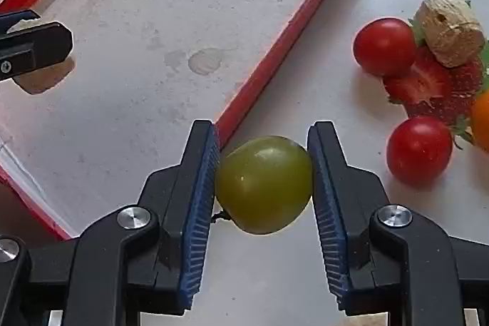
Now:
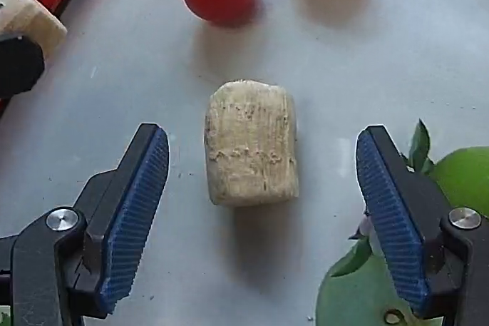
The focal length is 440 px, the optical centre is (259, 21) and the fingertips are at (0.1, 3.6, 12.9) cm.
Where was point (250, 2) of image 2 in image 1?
[440, 173]
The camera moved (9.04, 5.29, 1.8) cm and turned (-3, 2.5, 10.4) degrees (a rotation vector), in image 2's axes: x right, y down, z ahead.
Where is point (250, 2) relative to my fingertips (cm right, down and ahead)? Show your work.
Match in image 1: (440, 173)
Lens distortion: too large to triangulate
Estimated depth ≈ 17.3 cm
Right of the camera = (x - centre x) × depth / focal length = (250 - 259) × 17.3 / 440 = -0.4 cm
Down from the camera = (y - centre y) × depth / focal length = (2 - 21) × 17.3 / 440 = -0.7 cm
From the fingertips = (right, down, depth) - fingertips = (-0.4, -0.7, 17.3) - (0.1, 3.6, 12.9) = (-0.5, -4.3, 4.4) cm
Would the fingertips close on that exact spot? no
